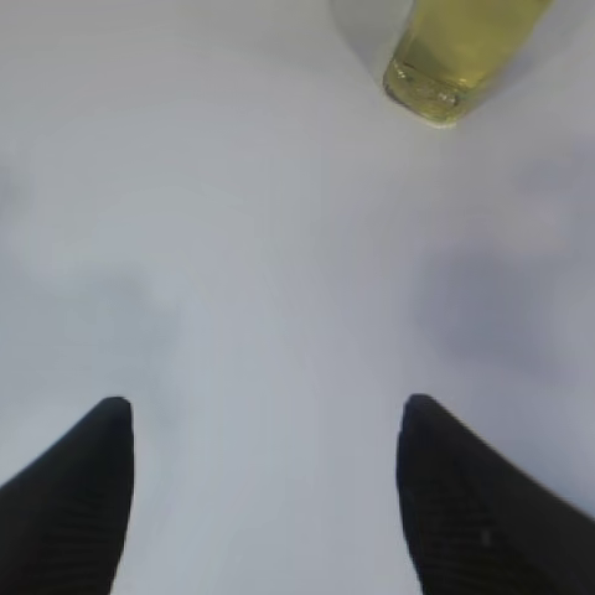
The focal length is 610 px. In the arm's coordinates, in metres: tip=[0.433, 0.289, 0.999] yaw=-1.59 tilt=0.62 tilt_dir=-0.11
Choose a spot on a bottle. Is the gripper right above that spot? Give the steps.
Bottle: at (455, 46)
Spot straight below the gripper: (231, 433)
Offset right in the image ≈ 0.114 m
Offset up in the image ≈ 0.206 m
Image right, in the arm's axes = (cos(yaw), sin(yaw)) = (cos(-1.59), sin(-1.59)) = (-0.019, -1.000)
Image up, in the arm's axes = (-sin(yaw), cos(yaw)) = (1.000, -0.019)
Move = offset right × image right + offset up × image up = 0.114 × (-0.019, -1.000) + 0.206 × (1.000, -0.019) = (0.204, -0.118) m
Target = tip + move = (0.433, 0.289) + (0.204, -0.118) = (0.637, 0.171) m
Length of the move = √(0.204² + (-0.118)²) = 0.236 m
Lined up (within 0.02 m)? 0.236 ≥ 0.02, so no
